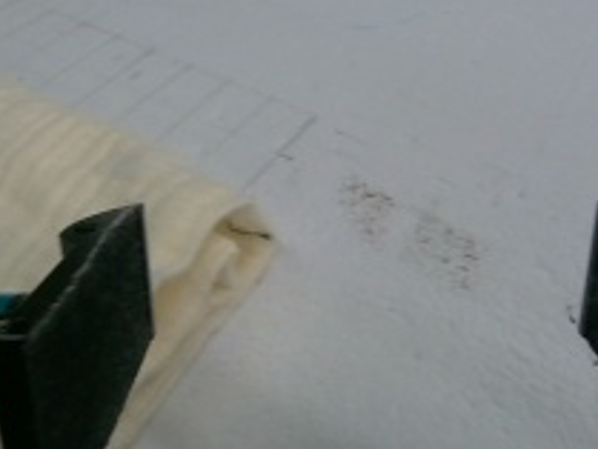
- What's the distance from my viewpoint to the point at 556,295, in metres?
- 0.175 m
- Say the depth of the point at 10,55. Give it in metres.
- 0.250 m
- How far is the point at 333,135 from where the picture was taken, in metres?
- 0.220 m
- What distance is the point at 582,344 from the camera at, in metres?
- 0.165 m
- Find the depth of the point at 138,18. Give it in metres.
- 0.270 m
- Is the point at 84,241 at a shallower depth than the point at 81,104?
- Yes
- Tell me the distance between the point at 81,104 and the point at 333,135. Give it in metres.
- 0.094 m
